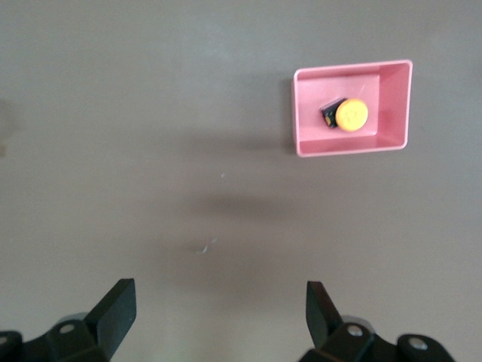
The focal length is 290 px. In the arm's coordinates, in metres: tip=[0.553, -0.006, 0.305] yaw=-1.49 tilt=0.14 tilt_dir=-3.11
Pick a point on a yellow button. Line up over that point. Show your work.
Yellow button: at (352, 112)
Going straight down, the gripper lands at: (235, 170)
Error right in the picture: about 0.147 m
Error up in the picture: about 0.090 m
Picture right, in the arm's axes = (cos(yaw), sin(yaw)) = (cos(-1.49), sin(-1.49)) = (0.081, -0.997)
Picture up, in the arm's axes = (-sin(yaw), cos(yaw)) = (0.997, 0.081)
Move = error right * picture right + error up * picture up = 0.147 * (0.081, -0.997) + 0.090 * (0.997, 0.081) = (0.102, -0.139) m
Target = tip + move = (0.553, -0.006) + (0.102, -0.139) = (0.655, -0.145) m
Distance to move = sqrt(0.102^2 + (-0.139)^2) = 0.172 m
Lined up before the move (within 0.02 m)? 0.172 >= 0.02, so no
